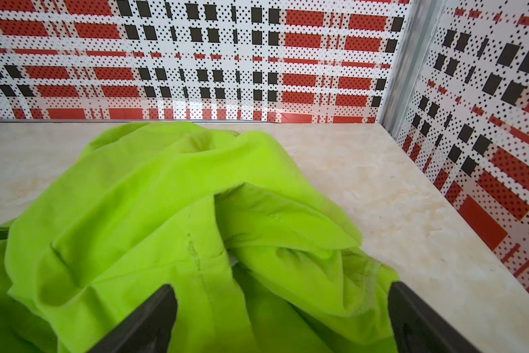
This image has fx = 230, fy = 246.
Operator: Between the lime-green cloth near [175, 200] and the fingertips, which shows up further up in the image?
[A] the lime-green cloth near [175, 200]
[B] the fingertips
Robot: [A]
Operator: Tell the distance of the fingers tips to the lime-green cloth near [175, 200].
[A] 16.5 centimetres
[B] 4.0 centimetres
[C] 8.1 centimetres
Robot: [C]
